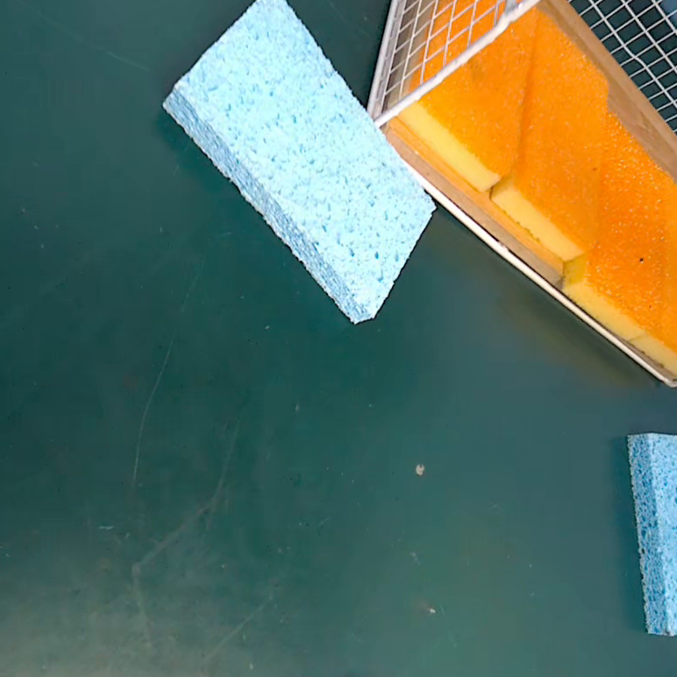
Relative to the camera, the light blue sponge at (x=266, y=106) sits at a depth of 9.3 in.
